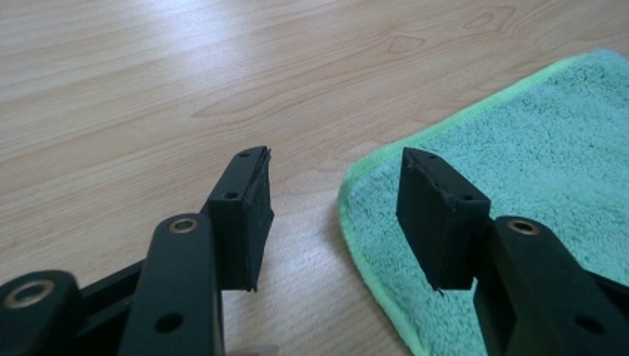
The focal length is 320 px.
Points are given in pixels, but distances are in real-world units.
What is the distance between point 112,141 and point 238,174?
0.09m

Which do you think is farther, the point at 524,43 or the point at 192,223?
the point at 524,43

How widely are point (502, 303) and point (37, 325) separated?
0.08 metres

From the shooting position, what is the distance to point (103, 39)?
17.9 centimetres

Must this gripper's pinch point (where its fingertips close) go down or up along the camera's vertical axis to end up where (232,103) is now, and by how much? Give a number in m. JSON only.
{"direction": "up", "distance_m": 0.034}

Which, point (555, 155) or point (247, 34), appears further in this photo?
point (247, 34)

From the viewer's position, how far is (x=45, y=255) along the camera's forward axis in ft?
0.39

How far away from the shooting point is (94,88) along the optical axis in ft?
0.53

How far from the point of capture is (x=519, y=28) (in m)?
0.24

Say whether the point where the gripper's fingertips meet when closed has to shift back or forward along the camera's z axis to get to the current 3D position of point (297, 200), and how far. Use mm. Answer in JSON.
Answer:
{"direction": "forward", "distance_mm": 34}

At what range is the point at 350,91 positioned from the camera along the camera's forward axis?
0.595 ft

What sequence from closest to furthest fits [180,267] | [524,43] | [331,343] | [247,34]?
[180,267] → [331,343] → [247,34] → [524,43]

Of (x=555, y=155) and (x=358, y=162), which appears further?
(x=555, y=155)

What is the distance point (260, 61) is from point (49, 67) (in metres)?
0.11

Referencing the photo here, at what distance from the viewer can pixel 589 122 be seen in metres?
0.18

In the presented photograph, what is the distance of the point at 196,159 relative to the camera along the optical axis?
147 millimetres

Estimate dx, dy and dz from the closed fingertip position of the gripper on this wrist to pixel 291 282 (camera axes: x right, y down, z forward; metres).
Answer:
(-0.014, 0.045, 0.016)

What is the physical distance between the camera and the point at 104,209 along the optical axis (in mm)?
130

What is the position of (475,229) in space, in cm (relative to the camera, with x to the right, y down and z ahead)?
(3.8, 1.2, 7.7)

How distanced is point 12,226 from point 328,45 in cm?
17.8

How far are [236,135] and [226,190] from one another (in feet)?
0.26

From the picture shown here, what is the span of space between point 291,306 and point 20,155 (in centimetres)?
13.3

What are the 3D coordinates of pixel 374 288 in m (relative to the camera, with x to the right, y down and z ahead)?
(0.023, 0.043, 0.125)

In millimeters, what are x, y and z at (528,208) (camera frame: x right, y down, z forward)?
(97, 14, 145)

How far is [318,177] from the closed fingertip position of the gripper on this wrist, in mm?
42

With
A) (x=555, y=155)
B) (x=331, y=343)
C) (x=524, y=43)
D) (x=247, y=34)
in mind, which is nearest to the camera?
(x=331, y=343)

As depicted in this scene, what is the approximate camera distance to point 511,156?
166mm
